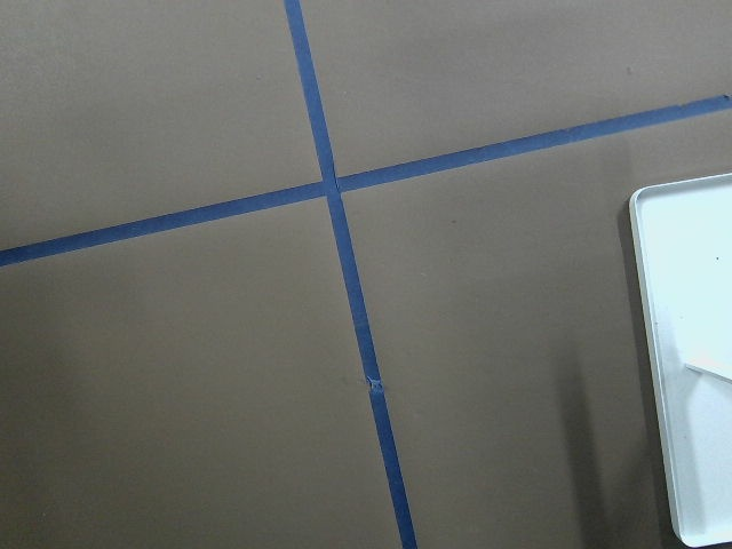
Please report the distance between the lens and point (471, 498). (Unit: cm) About 35.3 cm.
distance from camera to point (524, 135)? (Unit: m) About 0.345 m.
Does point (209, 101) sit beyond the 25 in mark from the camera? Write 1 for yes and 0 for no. 0
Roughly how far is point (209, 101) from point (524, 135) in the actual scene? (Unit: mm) About 204 mm.
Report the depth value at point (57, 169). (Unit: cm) About 34.3 cm.
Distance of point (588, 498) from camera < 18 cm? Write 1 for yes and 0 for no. 0
